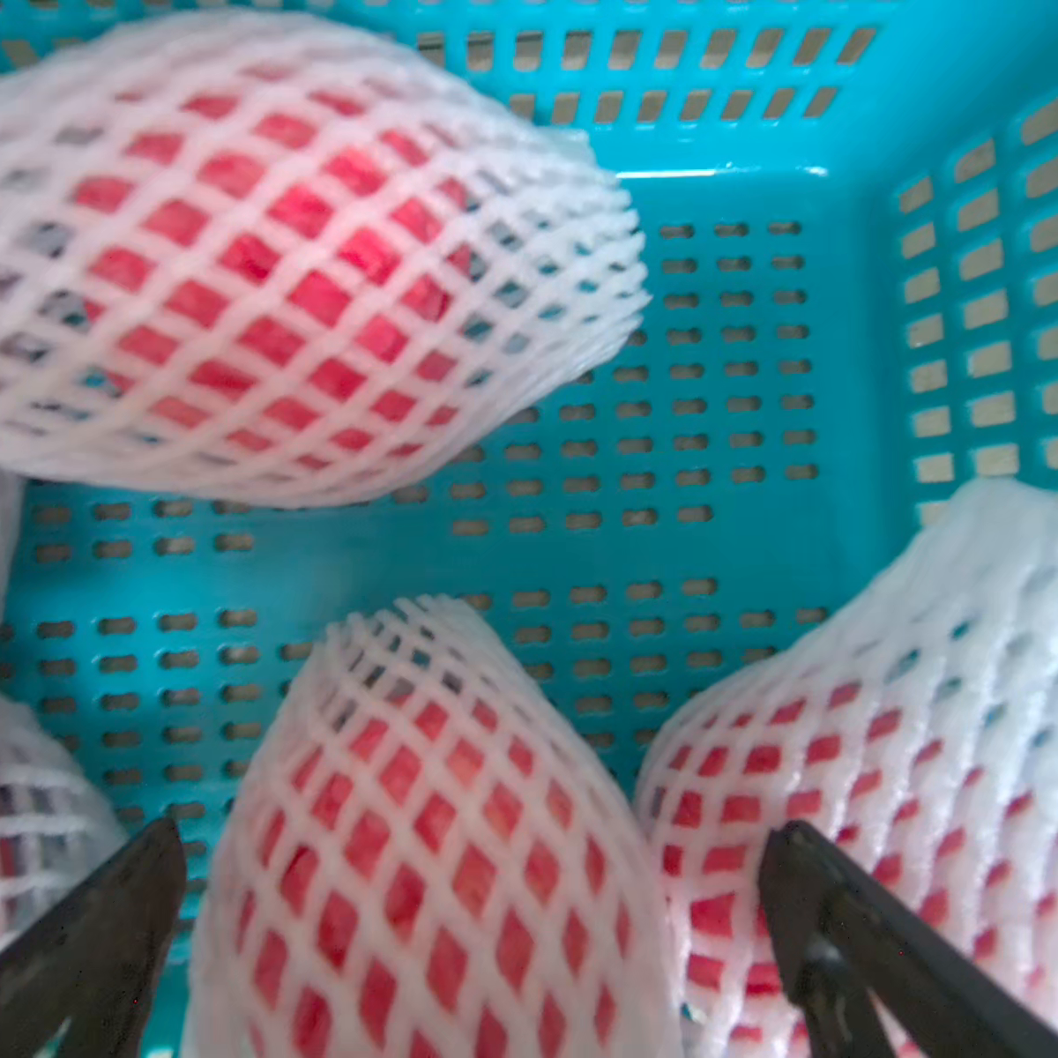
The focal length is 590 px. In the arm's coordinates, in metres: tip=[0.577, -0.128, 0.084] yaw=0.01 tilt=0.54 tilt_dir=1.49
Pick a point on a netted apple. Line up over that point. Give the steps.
Netted apple: at (422, 925)
Where the gripper would land: (478, 857)
Offset right in the picture: about -0.009 m
Offset up in the picture: about 0.000 m
Picture right, in the arm's axes = (cos(yaw), sin(yaw)) = (cos(0.01), sin(0.01)) = (1.000, 0.010)
Picture up, in the arm's axes = (-sin(yaw), cos(yaw)) = (-0.010, 1.000)
Move = offset right * picture right + offset up * picture up = -0.009 * (1.000, 0.010) + 0.000 * (-0.010, 1.000) = (-0.009, 0.000) m
Target = tip + move = (0.577, -0.128) + (-0.009, 0.000) = (0.568, -0.128) m
Length of the move = sqrt((-0.009)^2 + 0.000^2) = 0.009 m
Lined up already (within 0.02 m)? 0.009 < 0.02, so yes
